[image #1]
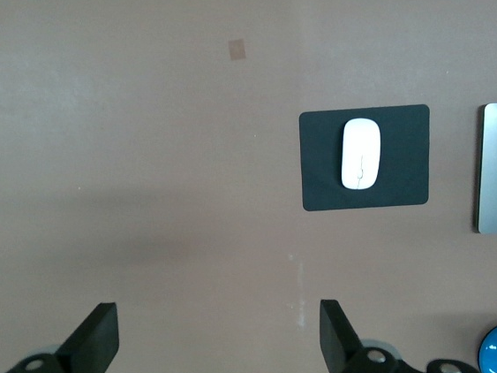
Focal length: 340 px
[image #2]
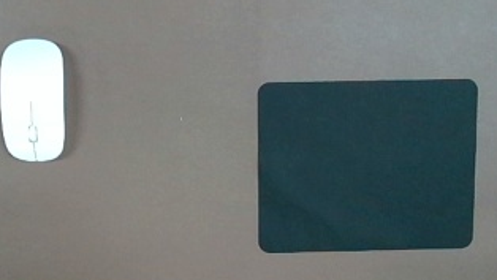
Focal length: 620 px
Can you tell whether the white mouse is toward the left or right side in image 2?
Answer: left
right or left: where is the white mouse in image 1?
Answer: right
